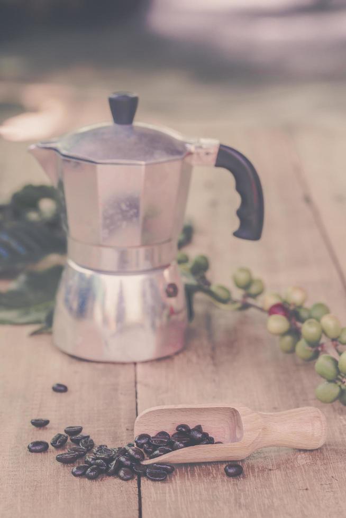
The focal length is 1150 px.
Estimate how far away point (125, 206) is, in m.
0.675
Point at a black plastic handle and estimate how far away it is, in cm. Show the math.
Pixel: (245, 192)
Opposite edges: (231, 148), (258, 239)
Size in the image = √((258 − 231)² + (239 − 148)²) = 95 px
Real size ≈ 5.6 cm
Depth = focal length × real size / size in the image = 1150 × 5.6 / 95 = 67.8 cm
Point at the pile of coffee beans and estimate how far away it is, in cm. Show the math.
Pixel: (126, 454)
Opposite edges: (29, 451), (238, 465)
Size in the image = √((238 − 29)² + (465 − 451)²) = 209 px
Real size ≈ 11.1 cm
Depth = focal length × real size / size in the image = 1150 × 11.1 / 209 = 61.1 cm
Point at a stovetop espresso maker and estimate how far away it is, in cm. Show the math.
Pixel: (131, 231)
Opposite edges: (108, 360), (137, 98)
Size in the image = √((137 − 108)² + (360 − 98)²) = 264 px
Real size ≈ 15.8 cm
Depth = focal length × real size / size in the image = 1150 × 15.8 / 264 = 68.8 cm
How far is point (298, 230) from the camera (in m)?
0.916
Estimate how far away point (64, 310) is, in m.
0.711
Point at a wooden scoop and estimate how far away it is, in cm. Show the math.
Pixel: (234, 430)
Opposite edges: (134, 430), (326, 427)
Size in the image = √((326 − 134)² + (430 − 427)²) = 192 px
Real size ≈ 10.3 cm
Depth = focal length × real size / size in the image = 1150 × 10.3 / 192 = 61.7 cm
